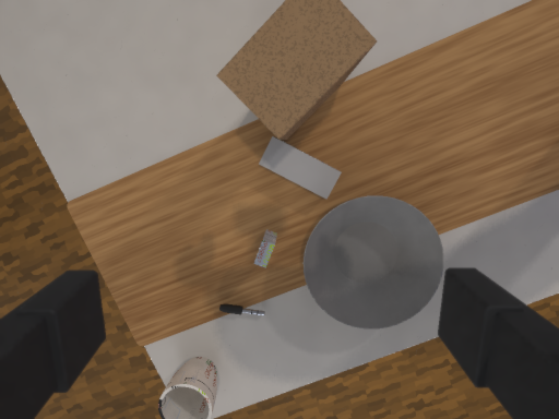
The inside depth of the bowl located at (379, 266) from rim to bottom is 5 centimetres.
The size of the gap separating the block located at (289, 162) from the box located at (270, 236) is 7 centimetres.
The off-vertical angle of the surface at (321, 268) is 41 degrees.
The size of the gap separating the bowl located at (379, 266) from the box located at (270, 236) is 3 centimetres.
